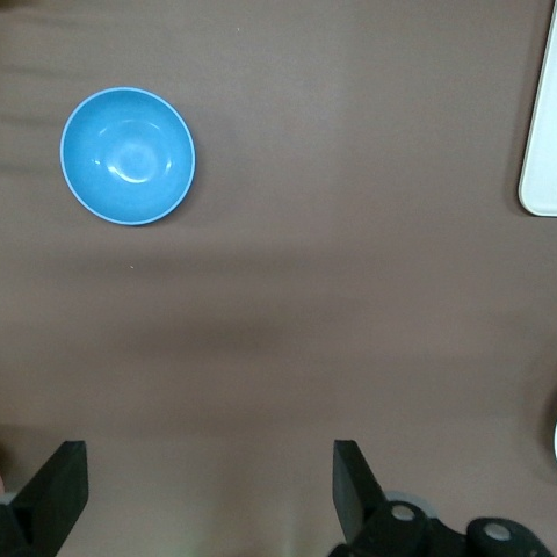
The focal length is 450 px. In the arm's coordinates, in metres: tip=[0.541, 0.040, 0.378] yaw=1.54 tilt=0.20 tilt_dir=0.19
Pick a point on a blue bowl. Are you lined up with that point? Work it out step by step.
Blue bowl: at (125, 144)
Going straight down, the gripper lands at: (215, 245)
Offset right in the picture ~ -0.094 m
Offset up in the picture ~ 0.116 m
Picture right, in the arm's axes = (cos(yaw), sin(yaw)) = (cos(1.54), sin(1.54)) = (0.031, 1.000)
Picture up, in the arm's axes = (-sin(yaw), cos(yaw)) = (-1.000, 0.031)
Move = offset right * picture right + offset up * picture up = -0.094 * (0.031, 1.000) + 0.116 * (-1.000, 0.031) = (-0.119, -0.090) m
Goal = tip + move = (0.541, 0.040) + (-0.119, -0.090) = (0.422, -0.050) m
Distance to move = sqrt((-0.119)**2 + (-0.090)**2) = 0.149 m
Lined up (within 0.02 m)? 0.149 >= 0.02, so no
